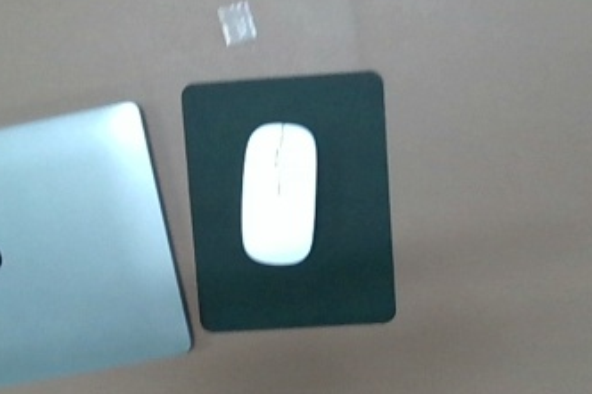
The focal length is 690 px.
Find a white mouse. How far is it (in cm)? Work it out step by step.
Pixel: (279, 175)
Opposite edges: (276, 265), (281, 124)
Size in pixels = sqrt((281 - 276)**2 + (265 - 124)**2) = 141 px
True size ~ 11.2 cm
Depth = focal length * true size / size in pixels = 690 * 11.2 / 141 = 54.8 cm
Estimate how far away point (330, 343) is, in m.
0.57
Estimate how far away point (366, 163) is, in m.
0.56
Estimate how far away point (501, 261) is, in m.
0.56
